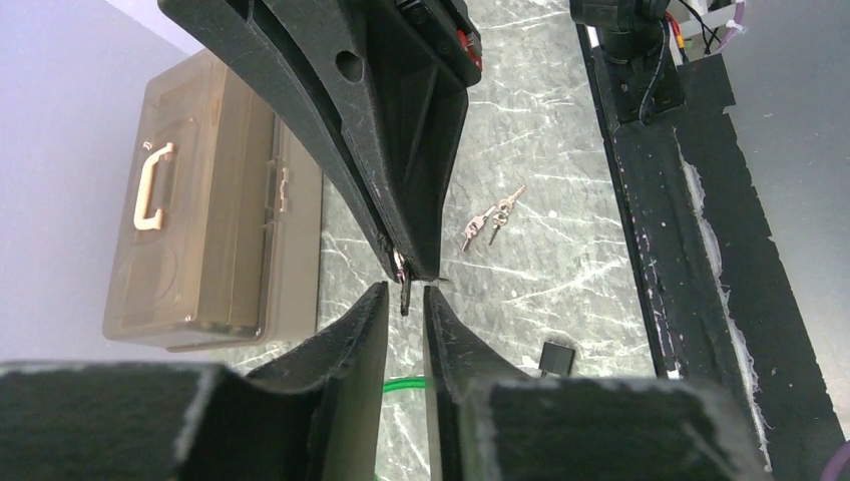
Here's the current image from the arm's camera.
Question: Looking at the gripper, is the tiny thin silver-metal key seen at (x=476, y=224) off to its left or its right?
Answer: Right.

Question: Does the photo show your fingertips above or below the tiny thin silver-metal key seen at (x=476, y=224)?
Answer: Below.

